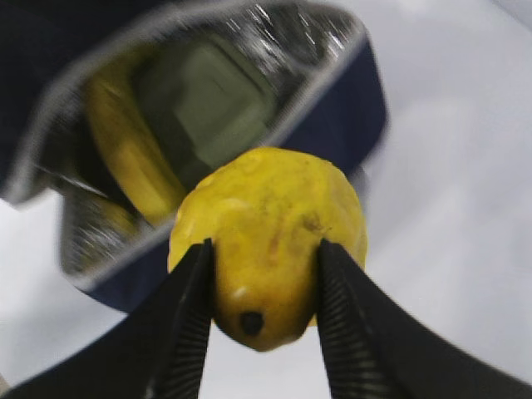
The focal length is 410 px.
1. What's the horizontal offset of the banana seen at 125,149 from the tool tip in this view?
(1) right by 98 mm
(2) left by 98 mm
2
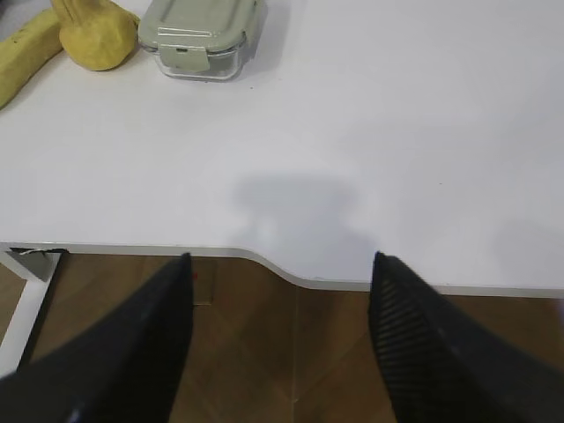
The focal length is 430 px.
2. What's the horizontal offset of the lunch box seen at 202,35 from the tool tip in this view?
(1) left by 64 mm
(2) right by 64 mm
1
